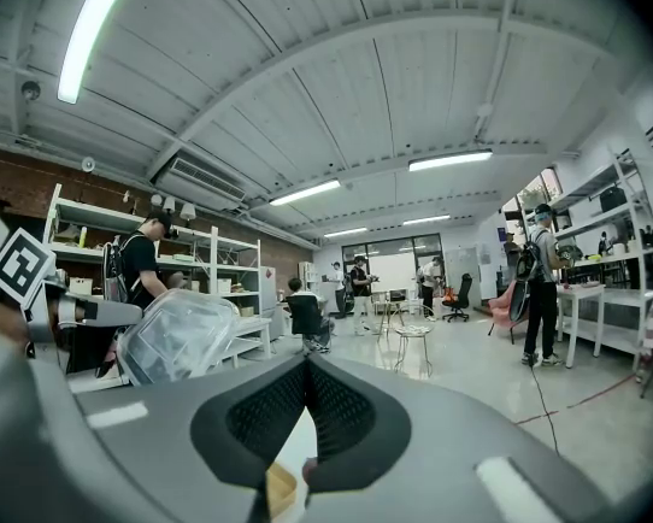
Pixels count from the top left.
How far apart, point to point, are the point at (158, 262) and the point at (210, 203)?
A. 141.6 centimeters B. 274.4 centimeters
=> A
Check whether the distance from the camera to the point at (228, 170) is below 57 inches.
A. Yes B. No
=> B
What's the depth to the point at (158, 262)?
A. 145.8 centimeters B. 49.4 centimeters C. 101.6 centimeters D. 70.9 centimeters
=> A
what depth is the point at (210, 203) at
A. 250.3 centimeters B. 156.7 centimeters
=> A
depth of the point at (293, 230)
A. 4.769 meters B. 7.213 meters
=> A
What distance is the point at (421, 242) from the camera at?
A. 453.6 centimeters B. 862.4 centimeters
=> A
